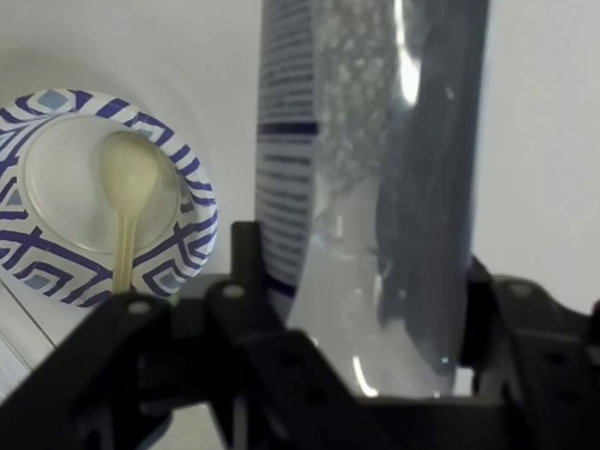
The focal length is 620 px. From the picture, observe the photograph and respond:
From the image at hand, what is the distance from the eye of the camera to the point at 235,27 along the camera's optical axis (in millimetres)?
329

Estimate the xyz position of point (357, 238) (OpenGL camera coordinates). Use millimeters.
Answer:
(12, -3, -137)

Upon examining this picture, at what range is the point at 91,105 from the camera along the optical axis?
1.032 feet

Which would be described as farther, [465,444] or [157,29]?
[157,29]

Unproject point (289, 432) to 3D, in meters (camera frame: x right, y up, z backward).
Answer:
(-0.002, -0.027, -0.081)

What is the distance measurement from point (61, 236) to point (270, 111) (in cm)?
29.9

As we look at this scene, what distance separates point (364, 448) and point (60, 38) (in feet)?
1.041

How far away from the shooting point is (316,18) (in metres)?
0.127

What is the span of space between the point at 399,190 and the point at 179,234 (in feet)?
0.882

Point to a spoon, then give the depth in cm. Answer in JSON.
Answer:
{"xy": [130, 166], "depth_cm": 36.2}

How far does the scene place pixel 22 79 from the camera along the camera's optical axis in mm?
343

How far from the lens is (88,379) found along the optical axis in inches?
3.75

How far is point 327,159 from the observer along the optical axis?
5.24 inches

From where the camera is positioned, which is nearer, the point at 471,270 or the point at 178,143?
the point at 471,270

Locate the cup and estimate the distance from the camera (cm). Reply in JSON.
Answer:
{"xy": [181, 449], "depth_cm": 34.5}

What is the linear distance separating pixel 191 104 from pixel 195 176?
0.045m

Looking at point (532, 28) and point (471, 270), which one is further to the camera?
point (532, 28)

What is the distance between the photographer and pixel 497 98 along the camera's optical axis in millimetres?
352

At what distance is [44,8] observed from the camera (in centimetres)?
32.0

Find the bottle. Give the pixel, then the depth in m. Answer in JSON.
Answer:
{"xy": [372, 106], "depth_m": 0.131}
